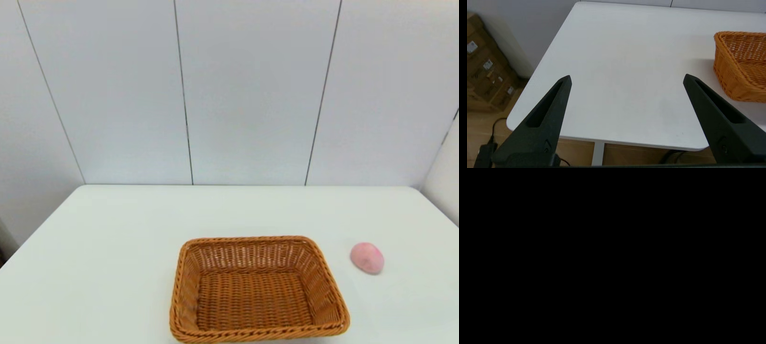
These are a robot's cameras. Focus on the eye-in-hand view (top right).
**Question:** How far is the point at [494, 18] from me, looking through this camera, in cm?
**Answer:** 81.4 cm

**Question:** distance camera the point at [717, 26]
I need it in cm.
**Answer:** 58.1 cm

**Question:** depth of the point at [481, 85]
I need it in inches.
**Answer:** 37.0 in

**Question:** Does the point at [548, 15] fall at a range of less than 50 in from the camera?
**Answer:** Yes

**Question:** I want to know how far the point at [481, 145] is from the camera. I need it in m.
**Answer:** 0.979 m

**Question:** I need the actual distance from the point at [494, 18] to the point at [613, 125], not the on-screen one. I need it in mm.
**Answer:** 947 mm

